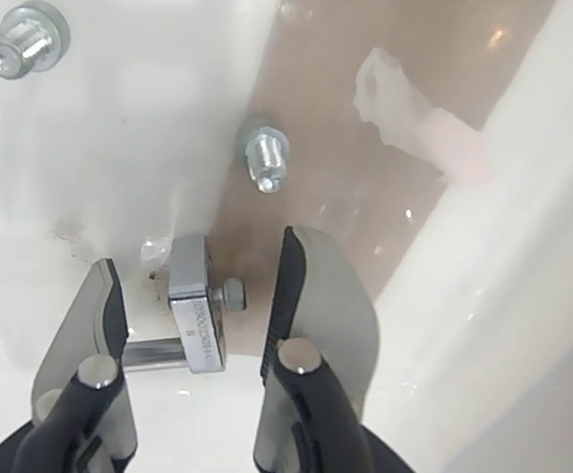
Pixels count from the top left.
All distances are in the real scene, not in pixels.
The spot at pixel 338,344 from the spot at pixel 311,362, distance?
1.3 centimetres
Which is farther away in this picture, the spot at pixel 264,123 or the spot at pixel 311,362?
the spot at pixel 264,123
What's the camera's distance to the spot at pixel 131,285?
13.2 centimetres
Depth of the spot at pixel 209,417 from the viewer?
18.7 centimetres
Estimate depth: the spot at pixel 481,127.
12.5 centimetres
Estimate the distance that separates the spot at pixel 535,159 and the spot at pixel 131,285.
12.1 centimetres
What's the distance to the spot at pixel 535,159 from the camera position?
13.5 centimetres
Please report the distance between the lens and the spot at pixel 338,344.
9.7 centimetres
